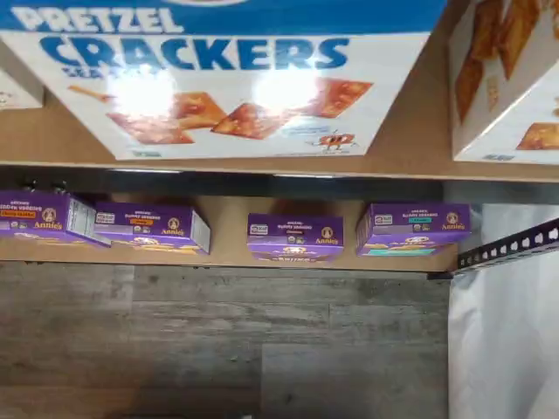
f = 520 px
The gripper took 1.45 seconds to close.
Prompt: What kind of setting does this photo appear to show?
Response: Shelves stocked with packaged food

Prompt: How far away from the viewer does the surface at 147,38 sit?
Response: 17.2 centimetres

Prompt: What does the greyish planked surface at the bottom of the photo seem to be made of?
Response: It seems to be made of wood or a wood-look material.

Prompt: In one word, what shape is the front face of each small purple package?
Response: Rectangular

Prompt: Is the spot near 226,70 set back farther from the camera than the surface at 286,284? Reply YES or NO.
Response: NO

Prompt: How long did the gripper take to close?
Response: The gripper took 1.45 seconds to close.

